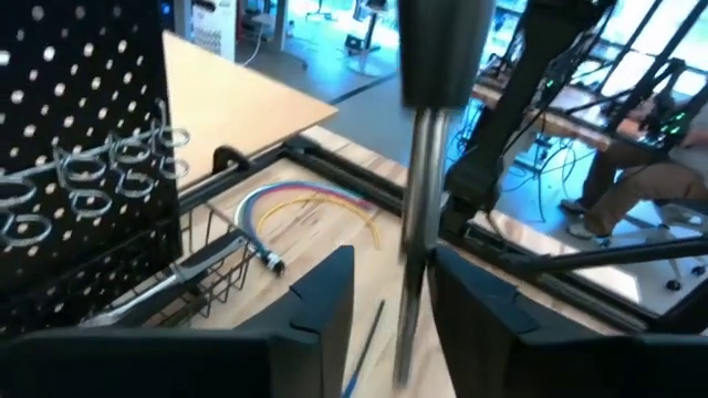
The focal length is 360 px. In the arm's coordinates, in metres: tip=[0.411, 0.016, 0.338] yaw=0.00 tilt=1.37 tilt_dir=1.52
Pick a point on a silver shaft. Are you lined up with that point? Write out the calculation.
Silver shaft: at (417, 222)
Where the gripper would land if lowered straight down: (390, 266)
Gap right in the image ≈ 0.001 m
Gap up in the image ≈ -0.003 m
Image right, in the arm's axes = (cos(yaw), sin(yaw)) = (cos(0.00), sin(0.00)) = (1.000, 0.000)
Image up, in the arm's axes = (-sin(yaw), cos(yaw)) = (0.000, 1.000)
Move = gap right · image right + gap up · image up = 0.001 · (1.000, 0.000) + (-0.003) · (0.000, 1.000) = (0.001, -0.003) m
Target = tip + move = (0.411, 0.016) + (0.001, -0.003) = (0.412, 0.013) m
Length of the move = √(0.001² + (-0.003)²) = 0.003 m
Lined up (within 0.02 m)? 0.003 < 0.02, so yes
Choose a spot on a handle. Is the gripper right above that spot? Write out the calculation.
Handle: at (443, 45)
Where the gripper would land if lowered straight down: (390, 266)
Gap right in the image ≈ -0.007 m (measured in the arm's xy plane; from this camera angle, the point appears right of the landing spot)
Gap up in the image ≈ 0.005 m
Image right, in the arm's axes = (cos(yaw), sin(yaw)) = (cos(0.00), sin(0.00)) = (1.000, 0.000)
Image up, in the arm's axes = (-sin(yaw), cos(yaw)) = (0.000, 1.000)
Move = gap right · image right + gap up · image up = -0.007 · (1.000, 0.000) + 0.005 · (0.000, 1.000) = (-0.007, 0.005) m
Target = tip + move = (0.411, 0.016) + (-0.007, 0.005) = (0.404, 0.021) m
Length of the move = √((-0.007)² + 0.005²) = 0.009 m
Lined up (within 0.02 m)? 0.009 < 0.02, so yes
